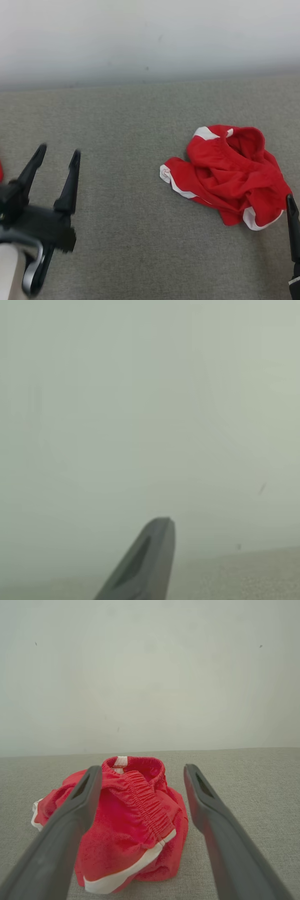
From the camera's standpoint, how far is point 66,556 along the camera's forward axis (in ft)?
1.823

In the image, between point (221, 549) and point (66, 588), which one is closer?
point (66, 588)

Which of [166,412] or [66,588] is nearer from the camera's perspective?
[66,588]

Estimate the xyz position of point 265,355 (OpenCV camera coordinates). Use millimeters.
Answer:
(145, -119, 525)

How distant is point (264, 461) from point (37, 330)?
310mm

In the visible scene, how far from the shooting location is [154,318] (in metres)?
0.500

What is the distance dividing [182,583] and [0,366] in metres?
0.301

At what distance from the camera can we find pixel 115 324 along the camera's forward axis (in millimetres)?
497

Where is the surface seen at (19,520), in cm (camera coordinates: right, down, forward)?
(-15.4, 8.7, 53.7)

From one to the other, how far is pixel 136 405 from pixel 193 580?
0.233 meters

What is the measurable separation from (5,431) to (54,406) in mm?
60

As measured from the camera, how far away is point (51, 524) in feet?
1.782

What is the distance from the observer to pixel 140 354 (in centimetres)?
50.7

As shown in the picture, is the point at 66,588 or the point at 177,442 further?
the point at 177,442

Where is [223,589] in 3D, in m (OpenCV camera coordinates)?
(0.064, 0.122, 0.349)

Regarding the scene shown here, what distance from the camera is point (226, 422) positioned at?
0.539 m

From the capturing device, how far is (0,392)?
50.0 centimetres

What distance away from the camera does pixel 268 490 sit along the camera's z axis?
22.55 inches

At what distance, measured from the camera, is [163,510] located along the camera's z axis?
55.6cm

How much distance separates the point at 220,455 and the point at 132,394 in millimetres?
134

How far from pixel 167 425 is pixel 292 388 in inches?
6.80
